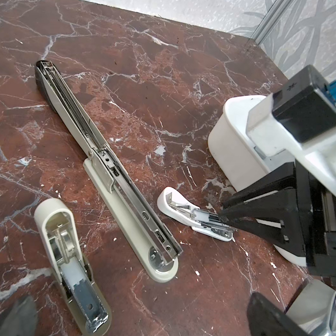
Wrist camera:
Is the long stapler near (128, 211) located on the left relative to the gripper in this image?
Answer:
yes
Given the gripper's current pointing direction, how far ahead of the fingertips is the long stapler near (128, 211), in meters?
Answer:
0.135 m
